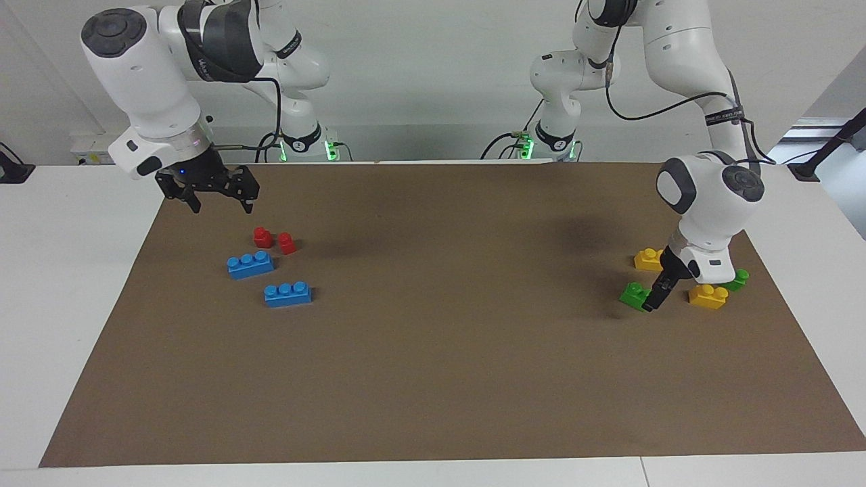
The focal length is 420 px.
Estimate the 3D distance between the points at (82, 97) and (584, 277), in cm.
204.1
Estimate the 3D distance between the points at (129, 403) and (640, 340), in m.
1.080
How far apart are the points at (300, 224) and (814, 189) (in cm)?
148.7
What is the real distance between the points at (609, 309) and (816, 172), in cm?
86.7
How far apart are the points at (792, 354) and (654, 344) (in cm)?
30.5
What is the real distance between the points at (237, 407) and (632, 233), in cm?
102.3
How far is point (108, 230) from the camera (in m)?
1.076
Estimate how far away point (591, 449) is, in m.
0.791
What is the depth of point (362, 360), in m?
0.894
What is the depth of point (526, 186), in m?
1.203
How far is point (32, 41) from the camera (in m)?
1.514
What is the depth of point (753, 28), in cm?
159.8
